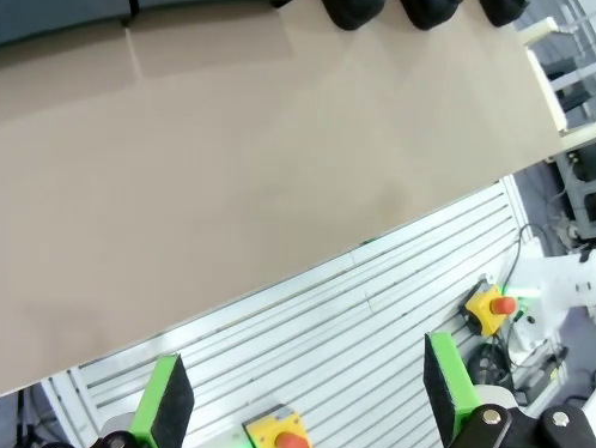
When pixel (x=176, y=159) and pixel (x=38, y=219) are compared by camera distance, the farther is pixel (x=176, y=159).
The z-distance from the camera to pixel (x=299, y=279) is 0.689 meters.
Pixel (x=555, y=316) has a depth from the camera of 0.817 meters.
